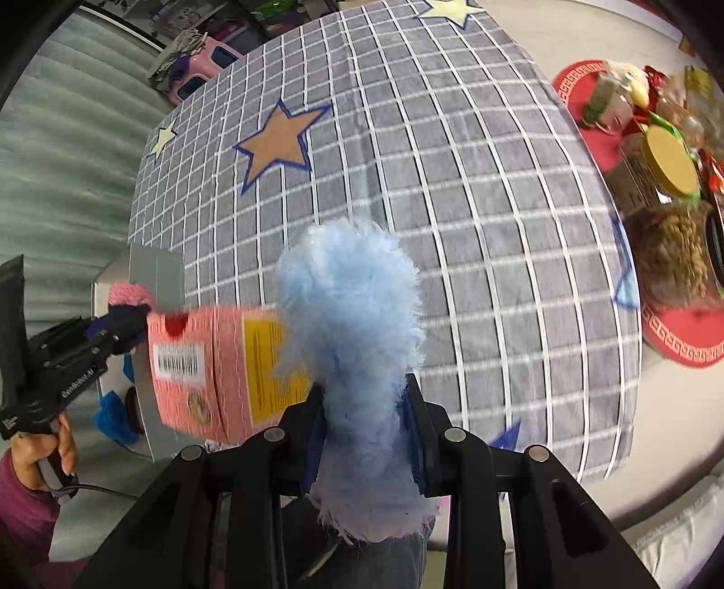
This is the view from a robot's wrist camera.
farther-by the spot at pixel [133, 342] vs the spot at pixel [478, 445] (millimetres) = 107
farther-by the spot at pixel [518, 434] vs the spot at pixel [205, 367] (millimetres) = 75
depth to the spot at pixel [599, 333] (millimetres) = 181
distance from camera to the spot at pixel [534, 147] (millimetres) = 203
